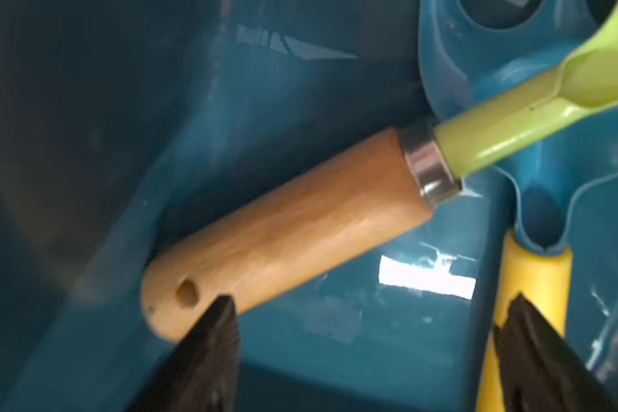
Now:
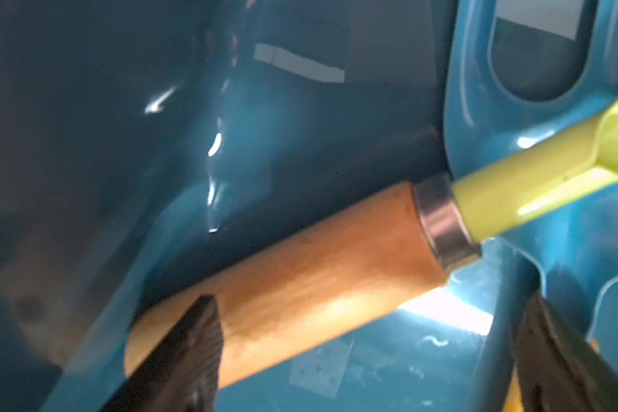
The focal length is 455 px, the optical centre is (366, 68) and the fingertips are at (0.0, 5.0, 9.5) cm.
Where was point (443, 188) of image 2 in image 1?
[425, 131]
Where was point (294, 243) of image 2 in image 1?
[292, 188]
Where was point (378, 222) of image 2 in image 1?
[367, 167]
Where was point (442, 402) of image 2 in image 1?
[441, 318]
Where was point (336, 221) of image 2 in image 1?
[329, 167]
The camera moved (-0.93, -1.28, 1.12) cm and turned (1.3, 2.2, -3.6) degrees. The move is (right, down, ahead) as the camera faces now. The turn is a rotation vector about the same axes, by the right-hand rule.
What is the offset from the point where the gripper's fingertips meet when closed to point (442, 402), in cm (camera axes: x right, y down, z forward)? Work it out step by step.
Match in image 1: (441, 318)
Lens distortion: small
Without the rotation = (441, 318) rotated by (-1.3, -2.2, 3.6) degrees = (408, 334)
Parallax in y = 334 − 402 = -68 px
Pixels from centre = 334 − 68 = 266 px
Depth = (focal length × move down − pixels from centre × move ahead) / parallax = (455 × (-1.28) − 266 × 1.12) / (-68) = (-582.4 − 297.92) / (-68) = -880.32 / (-68) = 12.9 cm
Right of the camera ≈ 2.1 cm
Down from the camera ≈ 8.9 cm
From the fingertips = (right, down, depth) − fingertips = (2.1, 8.9, 12.9) − (0.0, 5.0, 9.5) = (2.1, 3.9, 3.4) cm
Between the fingers? no
